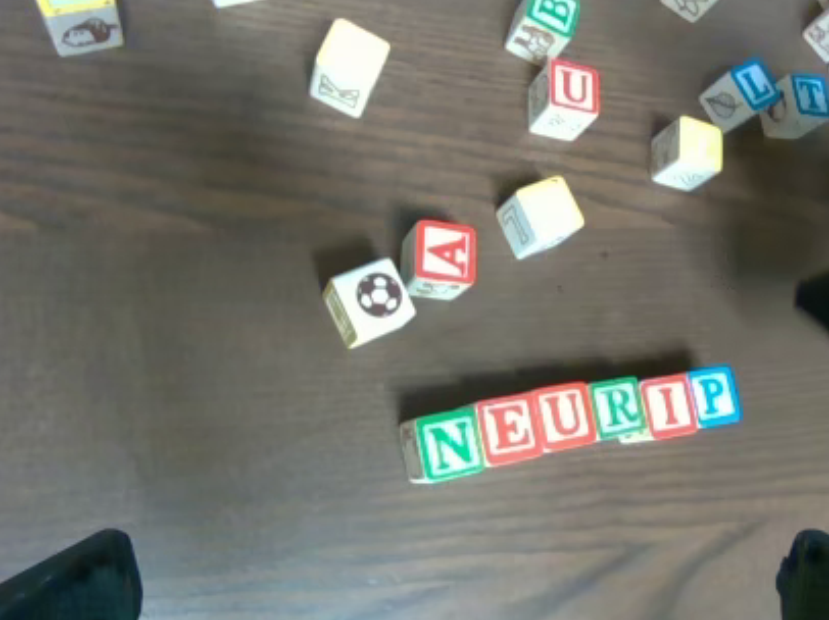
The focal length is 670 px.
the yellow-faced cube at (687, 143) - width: 4 cm
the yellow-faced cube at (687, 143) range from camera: 38 cm
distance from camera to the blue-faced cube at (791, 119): 43 cm
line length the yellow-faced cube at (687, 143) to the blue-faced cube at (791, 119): 10 cm
